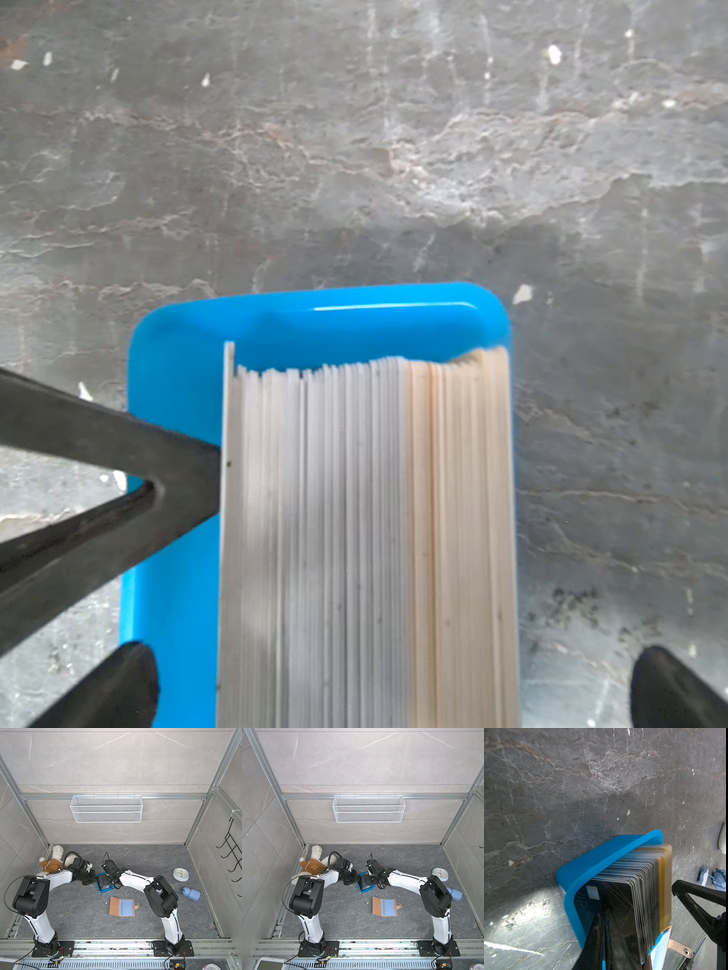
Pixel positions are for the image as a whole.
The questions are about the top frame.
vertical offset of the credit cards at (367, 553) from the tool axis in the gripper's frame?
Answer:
Looking through the wrist camera, the vertical separation between the gripper's forward line and the credit cards at (367, 553) is 1.3 centimeters up.
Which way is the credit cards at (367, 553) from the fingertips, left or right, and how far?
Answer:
Seen from the wrist camera, the credit cards at (367, 553) are offset from the fingertips by 0.4 centimeters to the left.
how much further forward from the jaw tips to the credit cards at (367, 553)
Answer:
In the gripper's forward direction, the gap from the tips to the credit cards at (367, 553) measures 1.5 centimeters.
